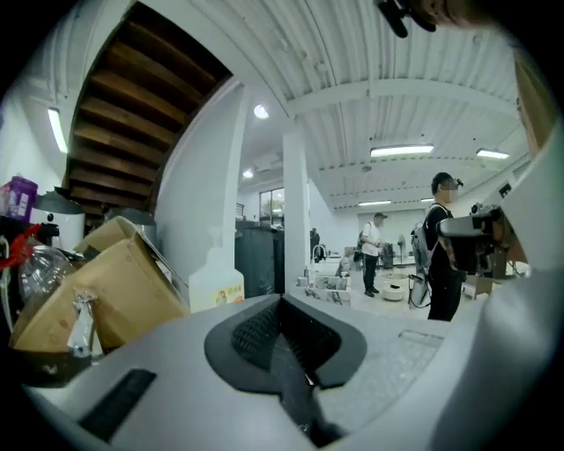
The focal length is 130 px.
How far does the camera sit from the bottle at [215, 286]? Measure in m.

The z-distance from the camera to the bottle at [215, 286] is 0.21 m.

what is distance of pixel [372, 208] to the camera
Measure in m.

The picture puts pixel [372, 208] at a depth of 5.16 m.

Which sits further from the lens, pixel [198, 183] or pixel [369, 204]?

When pixel [369, 204] and pixel [198, 183] are compared by camera distance, the farther is pixel [369, 204].

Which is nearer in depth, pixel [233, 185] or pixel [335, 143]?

Of pixel [233, 185] and pixel [335, 143], the shallower in depth is pixel [233, 185].

